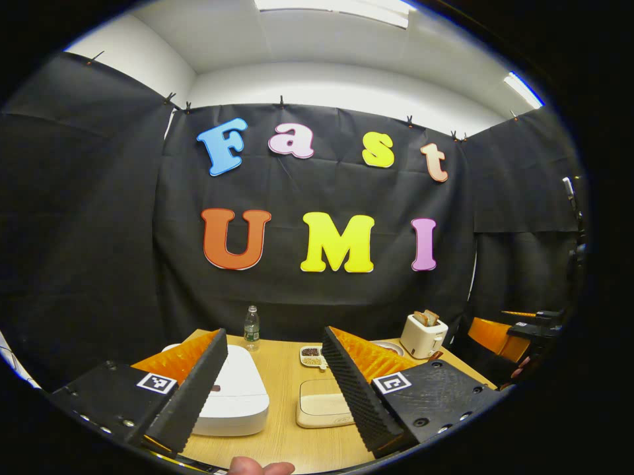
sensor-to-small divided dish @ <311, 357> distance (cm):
60.6
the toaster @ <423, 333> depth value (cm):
59.8
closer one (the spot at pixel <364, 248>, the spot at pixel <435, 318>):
spot at pixel <435, 318>
